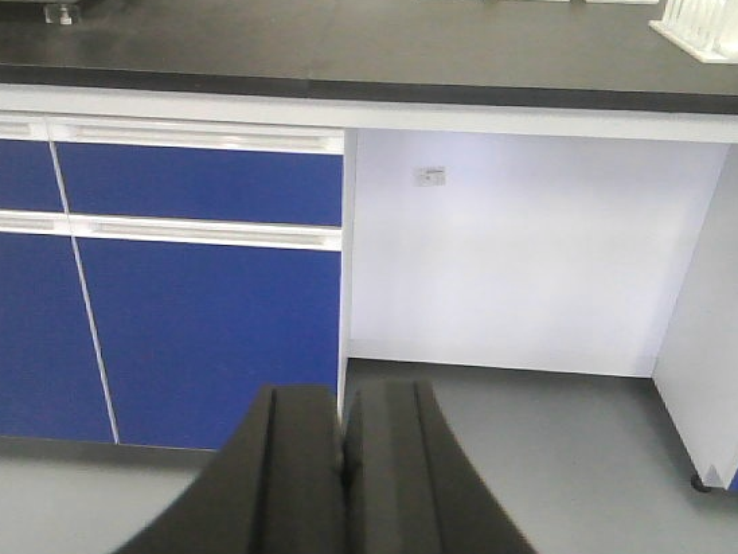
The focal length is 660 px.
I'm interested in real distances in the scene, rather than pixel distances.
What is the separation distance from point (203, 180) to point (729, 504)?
1038 mm

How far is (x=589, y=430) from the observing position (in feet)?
4.304

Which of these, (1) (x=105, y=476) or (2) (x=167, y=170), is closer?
(2) (x=167, y=170)

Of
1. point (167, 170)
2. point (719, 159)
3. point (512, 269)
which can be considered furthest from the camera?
point (512, 269)

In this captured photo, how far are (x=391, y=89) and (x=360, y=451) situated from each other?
0.748 m

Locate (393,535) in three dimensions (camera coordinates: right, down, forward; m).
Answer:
(0.003, 0.030, 0.077)

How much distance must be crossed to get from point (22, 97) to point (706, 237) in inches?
44.57

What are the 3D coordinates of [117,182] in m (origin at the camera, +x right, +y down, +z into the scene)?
(-0.345, -0.130, 0.900)

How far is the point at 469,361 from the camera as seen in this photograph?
1468 mm

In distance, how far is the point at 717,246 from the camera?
119.0 cm

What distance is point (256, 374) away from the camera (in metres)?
1.071

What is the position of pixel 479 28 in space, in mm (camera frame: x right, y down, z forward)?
(173, -389, 1047)

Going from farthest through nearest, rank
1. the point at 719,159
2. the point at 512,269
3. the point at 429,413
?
the point at 512,269, the point at 719,159, the point at 429,413

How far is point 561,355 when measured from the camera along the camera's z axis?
1.439 m

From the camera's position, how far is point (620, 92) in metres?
0.801

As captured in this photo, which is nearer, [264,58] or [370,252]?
[264,58]

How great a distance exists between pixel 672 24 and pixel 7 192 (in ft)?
3.289

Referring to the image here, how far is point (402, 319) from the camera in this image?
1.422 m

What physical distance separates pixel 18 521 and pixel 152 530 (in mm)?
1239

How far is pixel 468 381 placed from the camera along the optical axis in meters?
1.406

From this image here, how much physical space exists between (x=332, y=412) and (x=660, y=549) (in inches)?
46.77

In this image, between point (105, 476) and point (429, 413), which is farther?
point (105, 476)

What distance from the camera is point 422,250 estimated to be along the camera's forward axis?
4.354 feet
